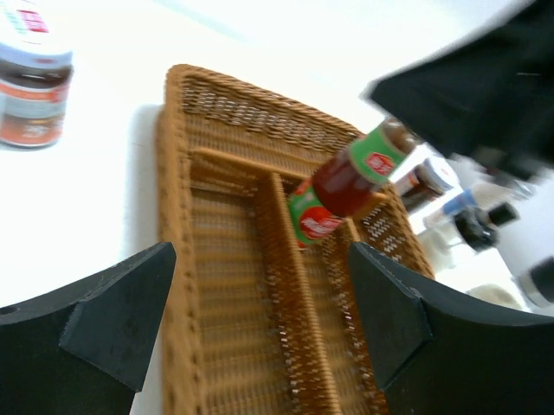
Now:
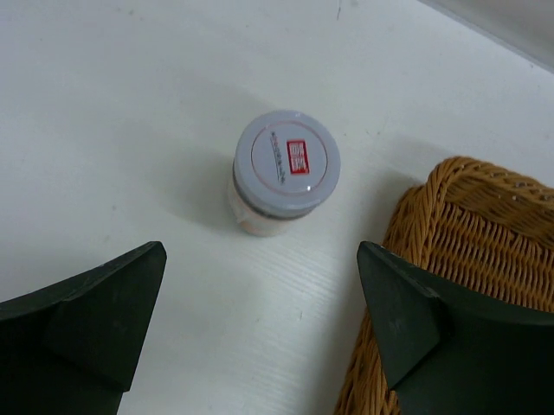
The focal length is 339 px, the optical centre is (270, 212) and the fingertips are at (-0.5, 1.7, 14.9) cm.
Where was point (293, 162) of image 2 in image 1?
[29, 23]
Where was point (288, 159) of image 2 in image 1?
[23, 21]
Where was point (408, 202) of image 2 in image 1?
[160, 126]
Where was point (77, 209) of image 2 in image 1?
out of view
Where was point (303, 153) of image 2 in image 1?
[39, 20]
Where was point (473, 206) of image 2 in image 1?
[213, 112]
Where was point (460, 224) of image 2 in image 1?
[210, 129]
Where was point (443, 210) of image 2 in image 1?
[192, 121]
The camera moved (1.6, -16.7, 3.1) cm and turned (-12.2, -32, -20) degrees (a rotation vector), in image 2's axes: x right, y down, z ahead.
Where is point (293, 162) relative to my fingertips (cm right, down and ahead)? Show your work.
In image 1: (29, 23)
Lens distortion: small
Corrected for the turn = (29, 23) rotated by (12.2, 32, 20) degrees = (316, -86)
Shift in y = -86 - 162 = -248 px
Pixels from centre = -86 - 212 = -298 px
Depth = (focal length · move down - pixels from centre · move ahead) / shift = (339 · (-16.7) - (-298) · 3.1) / (-248) = (-5661.3 - (-923.8)) / (-248) = -4737.5 / (-248) = 19.1 cm
Right of the camera = (x - centre x) · depth / focal length = (293 - 270) · 19.1 / 339 = 1.3 cm
Down from the camera = (y - centre y) · depth / focal length = (162 - 212) · 19.1 / 339 = -2.8 cm
Offset = (right, down, depth) - fingertips = (1.3, -2.8, 19.1) - (-0.5, 1.7, 14.9) = (1.8, -4.5, 4.2) cm
Would closing now pinch that exact spot? no
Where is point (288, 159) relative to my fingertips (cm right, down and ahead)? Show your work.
In image 1: (23, 21)
Lens distortion: small
Corrected for the turn = (23, 21) rotated by (12.2, 32, 20) degrees = (311, -88)
Shift in y = -88 - 159 = -247 px
Pixels from centre = -88 - 212 = -300 px
Depth = (focal length · move down - pixels from centre · move ahead) / shift = (339 · (-16.7) - (-300) · 3.1) / (-247) = (-5661.3 - (-930)) / (-247) = -4731.3 / (-247) = 19.2 cm
Right of the camera = (x - centre x) · depth / focal length = (288 - 270) · 19.2 / 339 = 1.0 cm
Down from the camera = (y - centre y) · depth / focal length = (159 - 212) · 19.2 / 339 = -3.0 cm
Offset = (right, down, depth) - fingertips = (1.0, -3.0, 19.2) - (-0.5, 1.7, 14.9) = (1.5, -4.7, 4.3) cm
Would closing now pinch that exact spot? no
